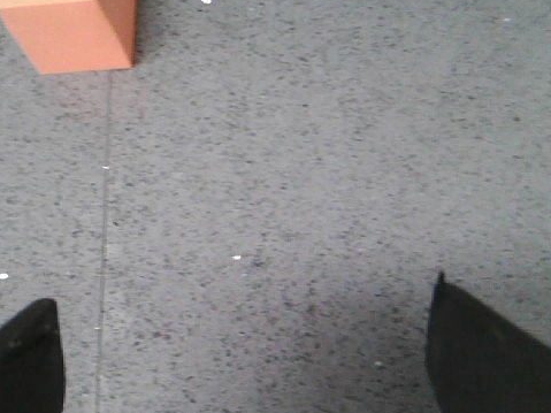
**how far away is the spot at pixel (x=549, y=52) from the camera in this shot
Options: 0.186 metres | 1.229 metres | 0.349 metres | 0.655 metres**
0.349 metres

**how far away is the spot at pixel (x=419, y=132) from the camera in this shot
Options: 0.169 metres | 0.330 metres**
0.330 metres

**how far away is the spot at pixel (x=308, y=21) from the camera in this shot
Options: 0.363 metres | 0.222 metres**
0.363 metres

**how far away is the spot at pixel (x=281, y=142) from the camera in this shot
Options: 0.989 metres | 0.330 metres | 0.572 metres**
0.330 metres

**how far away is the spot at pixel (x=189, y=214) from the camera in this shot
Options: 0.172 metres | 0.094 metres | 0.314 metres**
0.314 metres

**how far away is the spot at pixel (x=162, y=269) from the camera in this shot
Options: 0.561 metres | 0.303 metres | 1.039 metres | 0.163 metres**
0.303 metres

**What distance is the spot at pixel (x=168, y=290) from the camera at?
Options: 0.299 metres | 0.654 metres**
0.299 metres

